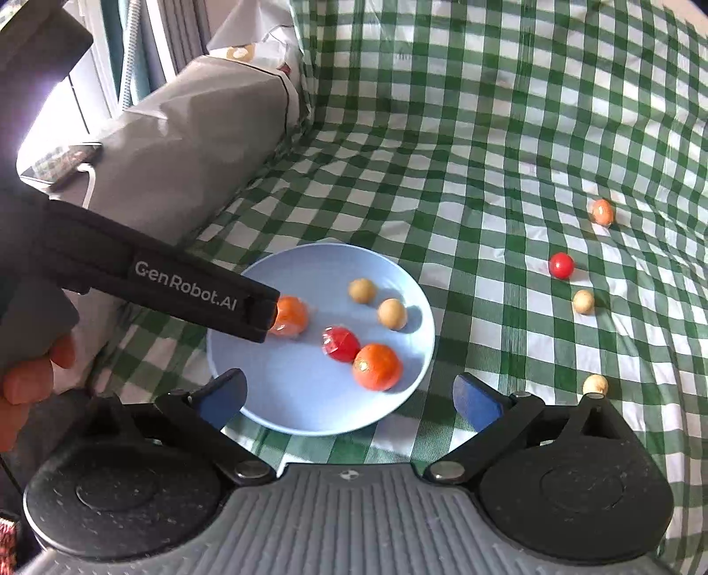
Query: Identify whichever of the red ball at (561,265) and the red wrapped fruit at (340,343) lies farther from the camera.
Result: the red ball
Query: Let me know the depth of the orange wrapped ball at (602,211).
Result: 38 cm
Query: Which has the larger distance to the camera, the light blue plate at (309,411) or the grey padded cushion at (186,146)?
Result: the grey padded cushion
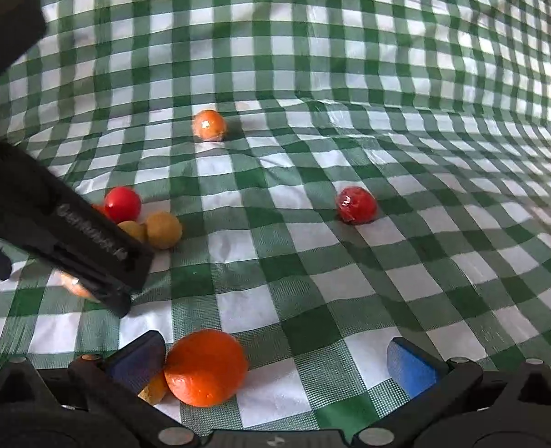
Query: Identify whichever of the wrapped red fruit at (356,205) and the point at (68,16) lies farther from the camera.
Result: the point at (68,16)
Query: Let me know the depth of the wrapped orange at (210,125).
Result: 37 cm
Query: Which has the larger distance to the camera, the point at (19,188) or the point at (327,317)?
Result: the point at (327,317)
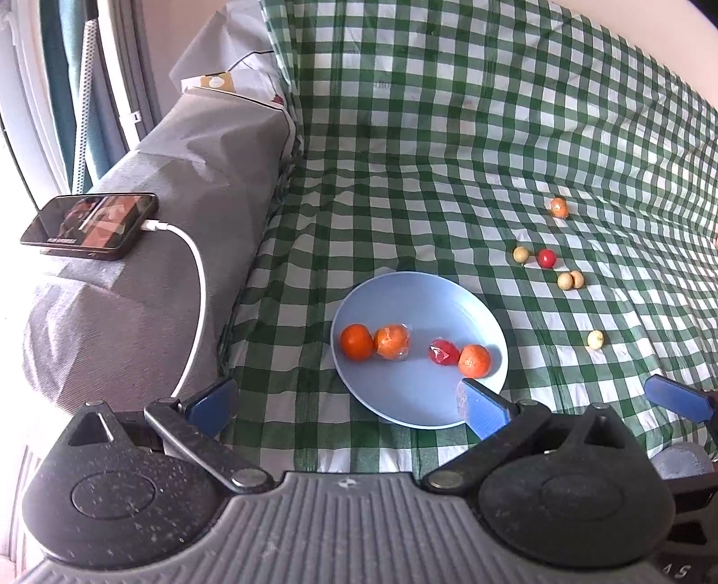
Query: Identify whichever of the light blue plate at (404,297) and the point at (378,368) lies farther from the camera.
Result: the light blue plate at (404,297)
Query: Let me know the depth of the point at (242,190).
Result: 36 cm
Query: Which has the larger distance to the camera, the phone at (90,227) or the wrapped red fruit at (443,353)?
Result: the wrapped red fruit
